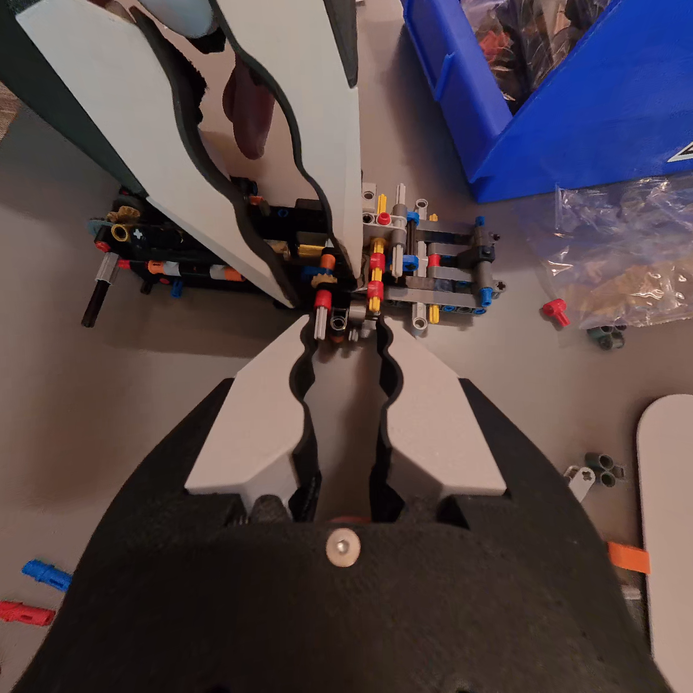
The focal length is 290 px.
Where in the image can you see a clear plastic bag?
[618,255]

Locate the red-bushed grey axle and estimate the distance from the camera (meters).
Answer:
[320,315], 0.130 meters

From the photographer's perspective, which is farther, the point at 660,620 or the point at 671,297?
the point at 671,297

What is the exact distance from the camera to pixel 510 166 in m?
0.152

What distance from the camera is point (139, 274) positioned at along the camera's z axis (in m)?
0.153

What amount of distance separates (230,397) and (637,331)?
0.214 metres

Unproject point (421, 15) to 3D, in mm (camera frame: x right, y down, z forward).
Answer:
(45, -198, 174)

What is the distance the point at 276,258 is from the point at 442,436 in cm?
9.0

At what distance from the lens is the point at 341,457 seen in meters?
0.142

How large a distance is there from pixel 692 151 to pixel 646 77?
105mm

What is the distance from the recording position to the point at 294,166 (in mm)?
191

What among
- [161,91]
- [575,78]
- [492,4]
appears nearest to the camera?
[161,91]

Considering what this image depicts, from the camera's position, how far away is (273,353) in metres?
0.104

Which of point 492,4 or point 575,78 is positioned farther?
point 492,4

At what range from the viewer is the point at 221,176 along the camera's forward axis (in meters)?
0.105

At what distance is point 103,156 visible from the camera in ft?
0.280

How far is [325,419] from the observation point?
147 millimetres

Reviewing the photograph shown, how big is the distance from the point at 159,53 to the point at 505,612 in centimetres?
14.0

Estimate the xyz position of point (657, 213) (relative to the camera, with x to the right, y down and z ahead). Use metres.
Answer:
(0.190, -0.081, 0.178)
